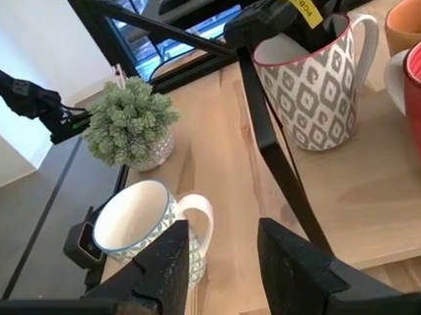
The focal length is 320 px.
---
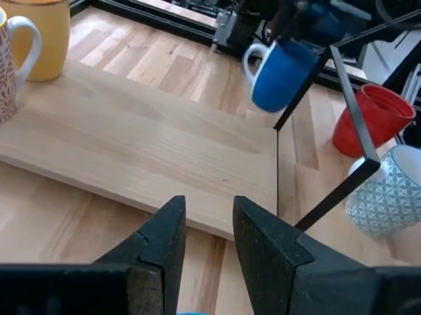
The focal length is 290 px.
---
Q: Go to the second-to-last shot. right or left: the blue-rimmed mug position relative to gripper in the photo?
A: left
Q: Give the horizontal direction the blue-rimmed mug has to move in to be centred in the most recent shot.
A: left
